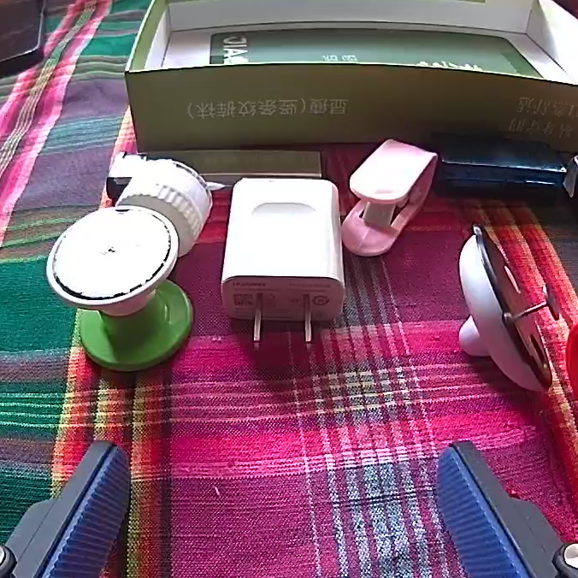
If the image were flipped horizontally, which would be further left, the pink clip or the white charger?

the pink clip

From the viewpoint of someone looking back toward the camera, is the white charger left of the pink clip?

no

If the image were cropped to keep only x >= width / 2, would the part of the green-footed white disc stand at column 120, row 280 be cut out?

yes

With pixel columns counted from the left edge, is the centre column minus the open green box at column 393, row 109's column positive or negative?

negative

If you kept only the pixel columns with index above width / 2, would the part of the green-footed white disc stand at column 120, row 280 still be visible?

no

